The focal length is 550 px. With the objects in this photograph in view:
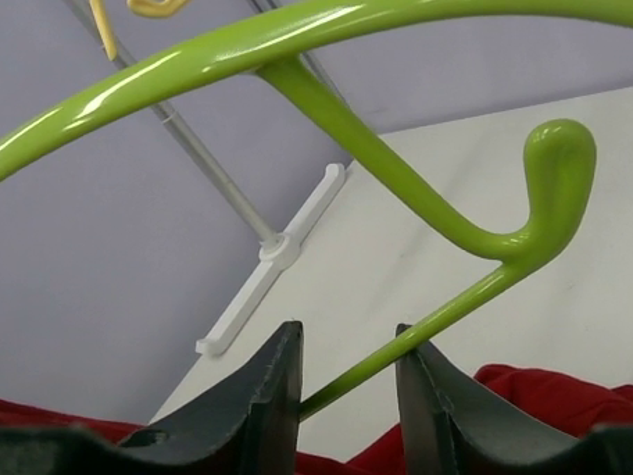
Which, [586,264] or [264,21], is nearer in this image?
[264,21]

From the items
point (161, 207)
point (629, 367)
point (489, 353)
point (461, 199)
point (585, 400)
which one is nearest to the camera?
point (585, 400)

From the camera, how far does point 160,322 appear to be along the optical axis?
2.516 ft

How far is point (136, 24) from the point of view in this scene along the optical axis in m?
0.75

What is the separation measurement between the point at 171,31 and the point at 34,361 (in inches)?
18.46

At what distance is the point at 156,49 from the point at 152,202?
207 mm

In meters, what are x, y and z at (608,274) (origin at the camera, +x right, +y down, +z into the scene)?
(0.248, 0.031, 0.442)

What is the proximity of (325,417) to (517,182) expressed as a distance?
338 millimetres

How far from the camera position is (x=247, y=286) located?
77.0 cm

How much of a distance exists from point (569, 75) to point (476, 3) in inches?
26.74

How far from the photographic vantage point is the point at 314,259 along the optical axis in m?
0.76

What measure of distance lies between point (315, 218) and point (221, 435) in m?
0.77

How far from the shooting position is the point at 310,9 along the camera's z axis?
0.262 ft

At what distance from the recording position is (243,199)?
75.0 centimetres

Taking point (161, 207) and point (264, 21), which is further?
point (161, 207)

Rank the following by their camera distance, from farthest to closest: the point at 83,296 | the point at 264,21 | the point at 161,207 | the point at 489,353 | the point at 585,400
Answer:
1. the point at 161,207
2. the point at 83,296
3. the point at 489,353
4. the point at 585,400
5. the point at 264,21

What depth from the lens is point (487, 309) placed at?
1.630ft

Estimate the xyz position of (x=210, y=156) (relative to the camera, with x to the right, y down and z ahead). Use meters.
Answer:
(-0.135, -0.104, 0.717)

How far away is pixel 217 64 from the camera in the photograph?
85 millimetres

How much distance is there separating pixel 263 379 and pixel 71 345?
673 mm

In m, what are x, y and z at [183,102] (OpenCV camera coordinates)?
(-0.186, -0.190, 0.791)

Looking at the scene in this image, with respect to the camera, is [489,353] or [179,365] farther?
[179,365]

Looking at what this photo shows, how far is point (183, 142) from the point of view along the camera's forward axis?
701 millimetres
